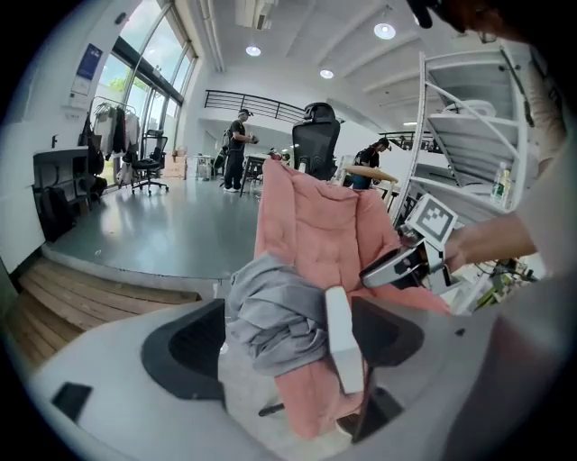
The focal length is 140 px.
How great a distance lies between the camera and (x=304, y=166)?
1103mm

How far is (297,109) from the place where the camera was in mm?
4773

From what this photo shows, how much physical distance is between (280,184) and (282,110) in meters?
6.497

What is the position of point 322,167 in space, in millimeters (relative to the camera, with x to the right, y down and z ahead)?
(268, -532, 1059)

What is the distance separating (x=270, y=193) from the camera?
0.410 m

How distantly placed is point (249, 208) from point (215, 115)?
17.885 ft

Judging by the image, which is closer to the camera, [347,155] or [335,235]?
[335,235]

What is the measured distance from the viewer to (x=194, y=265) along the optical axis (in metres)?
0.678

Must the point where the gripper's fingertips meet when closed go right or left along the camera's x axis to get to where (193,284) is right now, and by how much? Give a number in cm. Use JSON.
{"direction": "left", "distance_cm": 51.3}

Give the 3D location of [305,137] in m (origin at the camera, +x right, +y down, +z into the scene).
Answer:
(0.133, -0.831, 1.067)

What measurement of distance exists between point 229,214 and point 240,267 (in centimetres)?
95.4

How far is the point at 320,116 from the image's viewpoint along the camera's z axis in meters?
0.888

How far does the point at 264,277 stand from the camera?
257 millimetres

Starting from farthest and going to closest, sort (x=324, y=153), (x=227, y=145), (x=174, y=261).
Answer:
(x=227, y=145) > (x=324, y=153) > (x=174, y=261)

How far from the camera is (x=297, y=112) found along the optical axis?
4.832m

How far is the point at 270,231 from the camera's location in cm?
34.5

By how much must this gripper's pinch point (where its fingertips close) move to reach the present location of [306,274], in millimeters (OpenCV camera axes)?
(53, 106, 371)

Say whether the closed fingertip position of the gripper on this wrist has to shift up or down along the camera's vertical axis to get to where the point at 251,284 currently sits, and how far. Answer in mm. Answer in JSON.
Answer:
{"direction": "down", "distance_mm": 54}

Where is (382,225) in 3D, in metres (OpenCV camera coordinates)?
(0.456, -0.025, 0.597)

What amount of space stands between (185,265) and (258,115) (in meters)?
6.324

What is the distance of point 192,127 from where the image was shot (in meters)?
3.611

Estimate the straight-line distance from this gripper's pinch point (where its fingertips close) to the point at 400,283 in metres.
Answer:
0.223

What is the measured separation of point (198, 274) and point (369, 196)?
100.6 centimetres

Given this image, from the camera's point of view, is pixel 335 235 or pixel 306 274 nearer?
pixel 306 274

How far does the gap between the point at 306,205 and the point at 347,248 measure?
11.93 inches

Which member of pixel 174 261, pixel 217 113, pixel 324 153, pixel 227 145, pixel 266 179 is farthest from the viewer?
pixel 217 113
